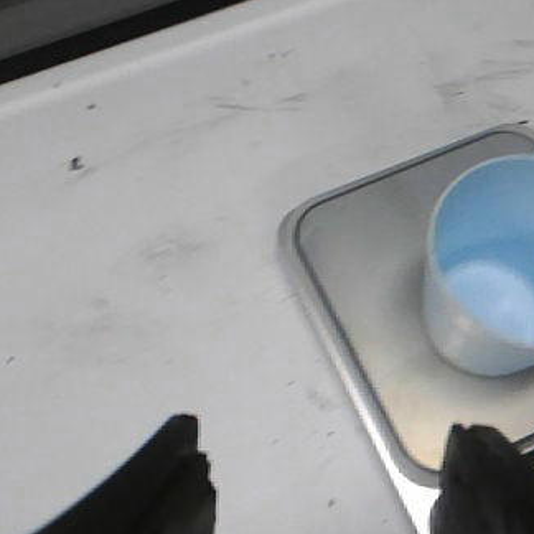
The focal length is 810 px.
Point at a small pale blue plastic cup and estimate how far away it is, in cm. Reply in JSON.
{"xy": [533, 269], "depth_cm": 35.3}
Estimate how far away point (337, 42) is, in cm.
45.7
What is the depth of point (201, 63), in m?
0.445
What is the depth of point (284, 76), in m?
0.446
